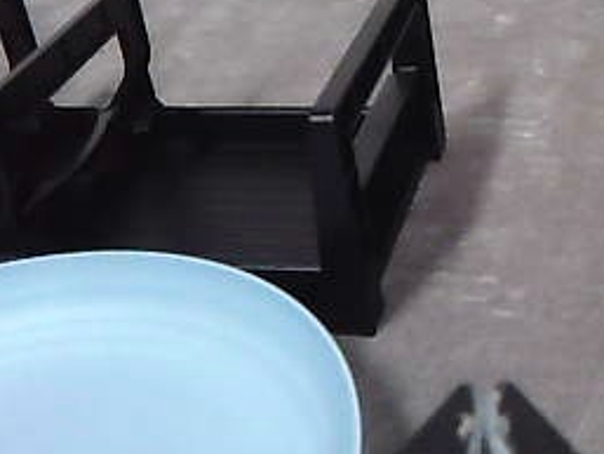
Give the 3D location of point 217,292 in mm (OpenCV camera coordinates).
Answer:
(-25, 20, 330)

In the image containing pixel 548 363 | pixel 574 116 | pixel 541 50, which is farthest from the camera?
pixel 541 50

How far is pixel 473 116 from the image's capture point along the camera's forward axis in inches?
17.23

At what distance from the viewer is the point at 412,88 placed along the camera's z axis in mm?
386

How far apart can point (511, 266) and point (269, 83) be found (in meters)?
0.189

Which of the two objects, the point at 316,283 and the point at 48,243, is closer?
the point at 316,283

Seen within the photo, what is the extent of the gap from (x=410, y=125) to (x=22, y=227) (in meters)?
0.136

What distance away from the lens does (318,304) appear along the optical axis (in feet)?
1.116

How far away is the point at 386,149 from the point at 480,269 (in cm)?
5.2

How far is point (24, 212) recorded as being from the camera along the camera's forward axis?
1.204 feet

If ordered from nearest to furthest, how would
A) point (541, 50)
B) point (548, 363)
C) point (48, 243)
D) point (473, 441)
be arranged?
point (473, 441)
point (548, 363)
point (48, 243)
point (541, 50)

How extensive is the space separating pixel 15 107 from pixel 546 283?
177 millimetres

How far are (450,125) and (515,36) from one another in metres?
0.087

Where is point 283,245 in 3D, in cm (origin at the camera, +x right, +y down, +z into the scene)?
(-0.6, 0.7, 37.6)

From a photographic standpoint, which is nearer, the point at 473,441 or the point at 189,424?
the point at 473,441

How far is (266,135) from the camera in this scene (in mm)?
431

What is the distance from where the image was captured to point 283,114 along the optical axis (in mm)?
428

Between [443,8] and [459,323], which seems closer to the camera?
[459,323]

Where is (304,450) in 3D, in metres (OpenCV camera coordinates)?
(0.001, 0.061, 0.296)

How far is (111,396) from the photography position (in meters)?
0.334

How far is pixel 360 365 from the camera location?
0.326 metres

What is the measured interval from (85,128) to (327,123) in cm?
14.2

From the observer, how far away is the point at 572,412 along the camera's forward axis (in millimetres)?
290
